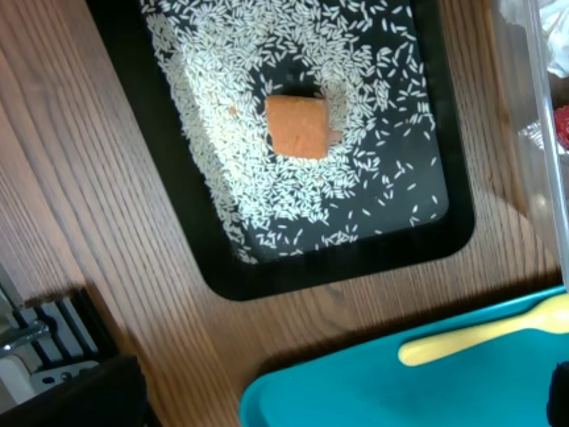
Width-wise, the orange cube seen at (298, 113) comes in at 3.8 centimetres.
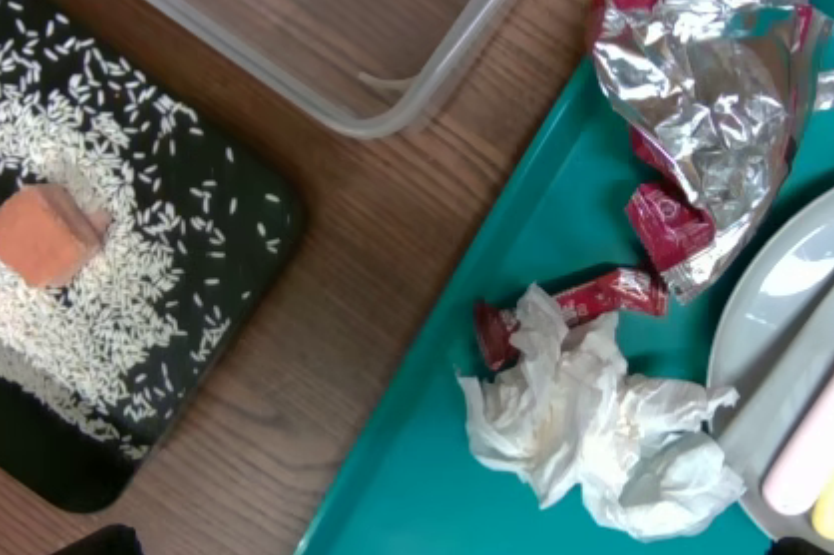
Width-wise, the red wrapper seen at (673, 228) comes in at 2.2 centimetres.
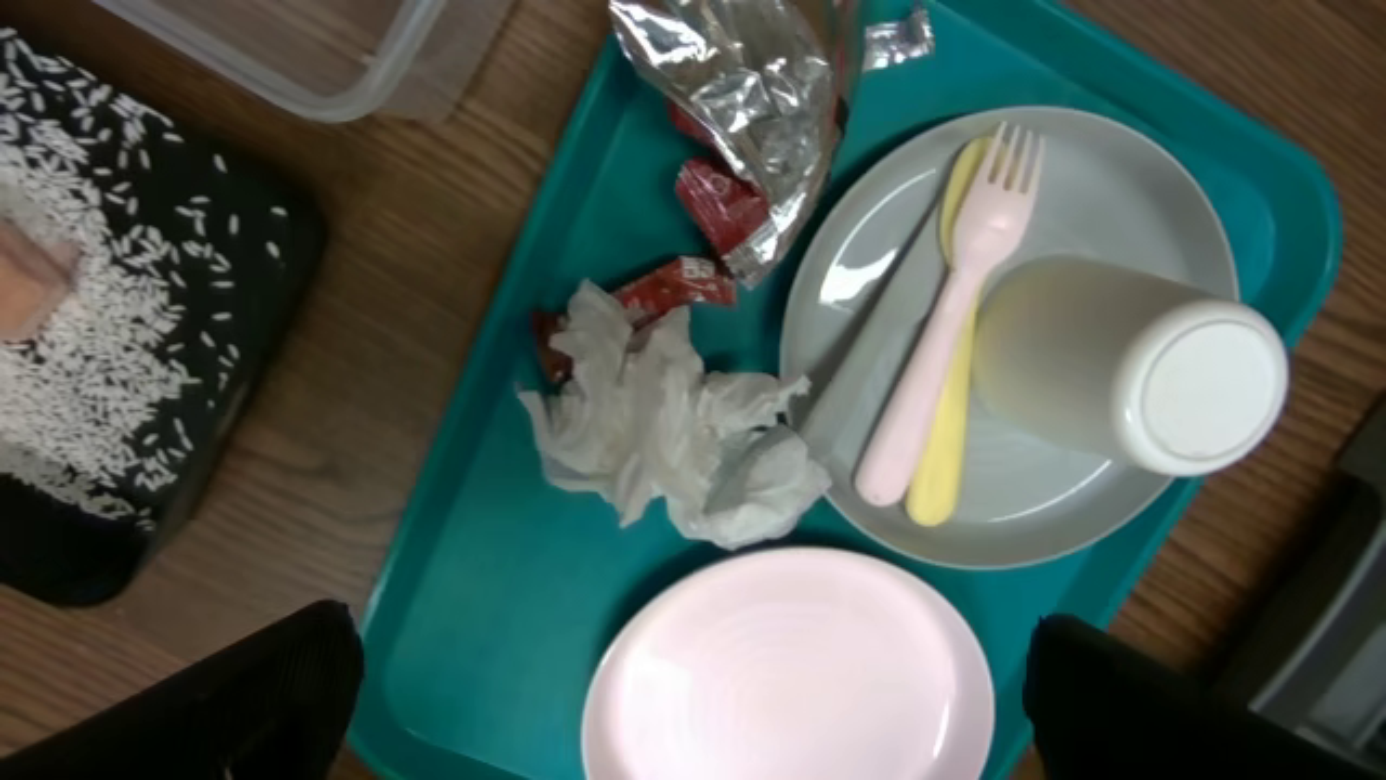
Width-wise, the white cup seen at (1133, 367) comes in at 6.1 centimetres.
